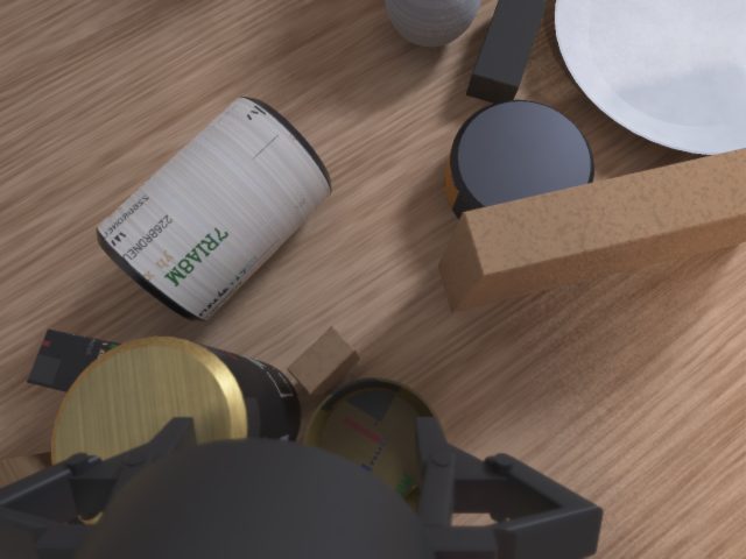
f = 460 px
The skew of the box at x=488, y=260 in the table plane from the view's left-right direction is 13 degrees.
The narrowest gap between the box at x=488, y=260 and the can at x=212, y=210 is 7.4 centimeters.
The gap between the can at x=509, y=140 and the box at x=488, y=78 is 1.5 centimeters.
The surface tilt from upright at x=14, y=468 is 0 degrees.
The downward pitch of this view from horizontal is 76 degrees.
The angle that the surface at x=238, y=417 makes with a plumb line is 45 degrees.
